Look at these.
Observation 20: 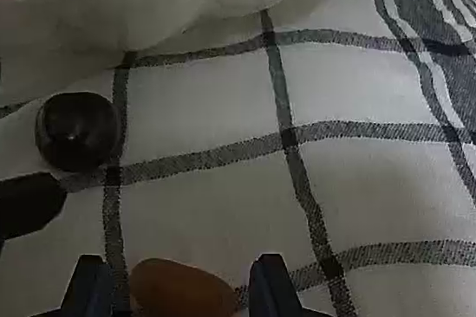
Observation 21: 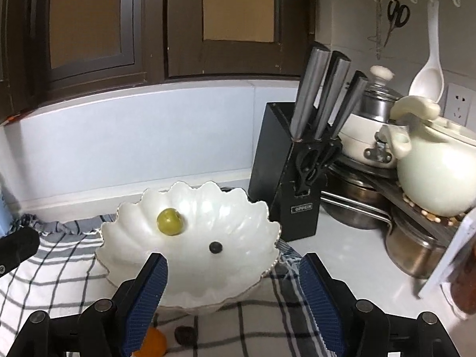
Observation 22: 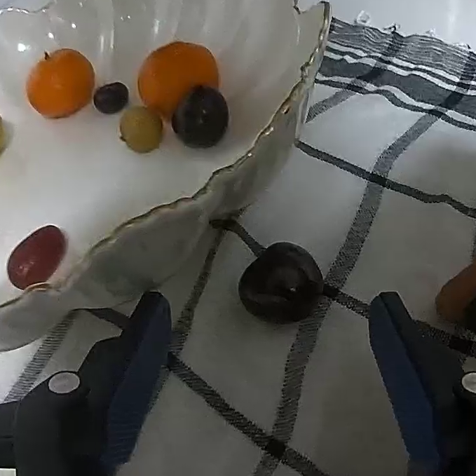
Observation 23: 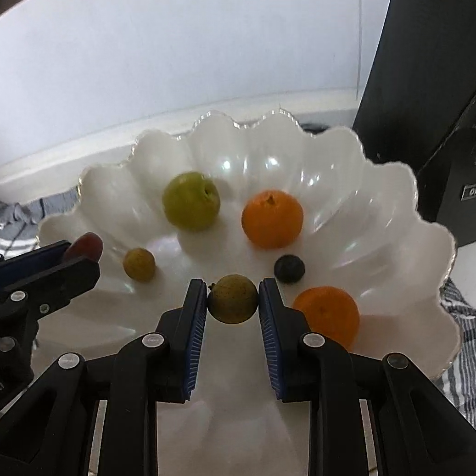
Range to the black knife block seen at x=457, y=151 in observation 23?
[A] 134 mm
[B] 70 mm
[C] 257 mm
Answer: A
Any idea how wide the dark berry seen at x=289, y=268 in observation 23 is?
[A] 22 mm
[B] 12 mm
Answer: A
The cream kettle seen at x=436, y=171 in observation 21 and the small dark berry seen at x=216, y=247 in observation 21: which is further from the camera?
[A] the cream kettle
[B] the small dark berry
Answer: B
